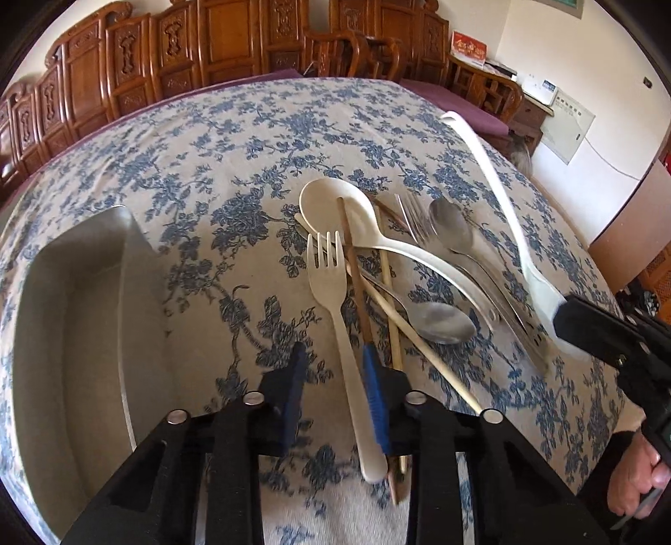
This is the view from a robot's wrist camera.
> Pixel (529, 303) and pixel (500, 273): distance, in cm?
3.9 centimetres
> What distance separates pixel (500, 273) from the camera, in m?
0.192 metres
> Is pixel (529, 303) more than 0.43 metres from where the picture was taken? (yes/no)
no
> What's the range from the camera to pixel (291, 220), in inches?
7.7 inches
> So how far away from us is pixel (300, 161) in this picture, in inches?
9.5 inches
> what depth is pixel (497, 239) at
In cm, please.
21.5 centimetres
